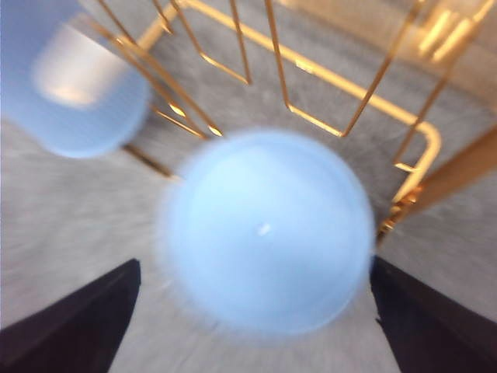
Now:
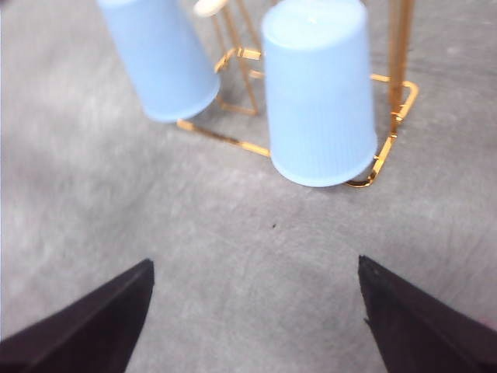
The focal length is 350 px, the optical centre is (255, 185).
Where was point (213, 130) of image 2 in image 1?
[145, 153]
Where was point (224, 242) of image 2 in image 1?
[149, 338]
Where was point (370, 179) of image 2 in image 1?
hidden
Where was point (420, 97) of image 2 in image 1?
[438, 160]
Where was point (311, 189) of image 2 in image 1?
hidden
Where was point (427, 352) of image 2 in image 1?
on the gripper
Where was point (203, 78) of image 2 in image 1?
[119, 106]
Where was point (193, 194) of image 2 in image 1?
[113, 254]
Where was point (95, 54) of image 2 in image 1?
out of view
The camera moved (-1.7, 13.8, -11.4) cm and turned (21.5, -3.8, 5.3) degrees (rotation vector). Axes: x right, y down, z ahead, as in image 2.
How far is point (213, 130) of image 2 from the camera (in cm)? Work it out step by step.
In image 1: (145, 153)
Lens distortion: small
Without the rotation = (145, 153) rotated by (-21.5, 3.8, -5.3) degrees = (170, 296)
Shift in y = 296 - 130 = 166 px
Pixels from centre = 296 - 185 = 111 px
Depth = (focal length · move down - pixels from centre · move ahead) / shift = (350 · 13.8 - 111 · (-11.4)) / 166 = (4830 - (-1265.4)) / 166 = 6095.4 / 166 = 36.7 cm
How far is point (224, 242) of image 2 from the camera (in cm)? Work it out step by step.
In image 1: (149, 338)
Lens distortion: small
Without the rotation = (149, 338) rotated by (-21.5, 3.8, -5.3) degrees = (172, 543)
Shift in y = 543 - 242 = 301 px
Pixels from centre = 543 - 185 = 358 px
Depth = (focal length · move down - pixels from centre · move ahead) / shift = (350 · 13.8 - 358 · (-11.4)) / 301 = (4830 - (-4081.2)) / 301 = 8911.2 / 301 = 29.6 cm
